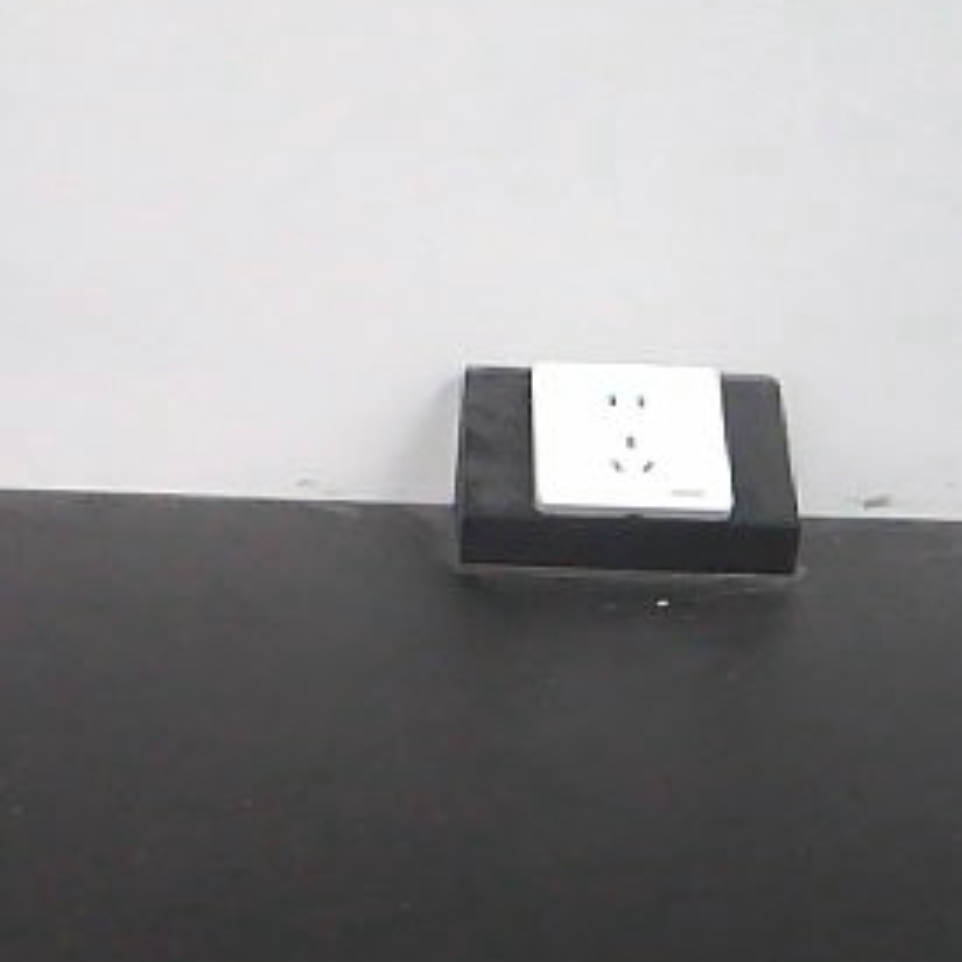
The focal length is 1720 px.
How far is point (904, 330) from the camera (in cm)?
79.4
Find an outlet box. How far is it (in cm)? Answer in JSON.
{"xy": [627, 439], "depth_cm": 76.5}
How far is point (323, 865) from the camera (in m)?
0.507
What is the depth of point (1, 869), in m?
0.499
